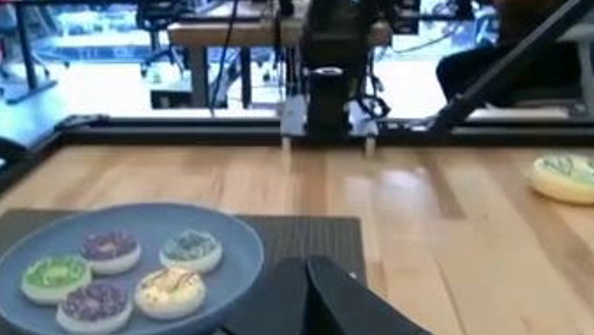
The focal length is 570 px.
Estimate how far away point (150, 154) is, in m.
0.75
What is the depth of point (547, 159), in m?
0.60
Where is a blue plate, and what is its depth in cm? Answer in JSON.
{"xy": [152, 223], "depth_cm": 50.9}
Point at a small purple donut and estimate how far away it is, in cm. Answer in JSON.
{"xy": [113, 244], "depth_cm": 46.5}
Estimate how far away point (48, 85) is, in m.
4.26
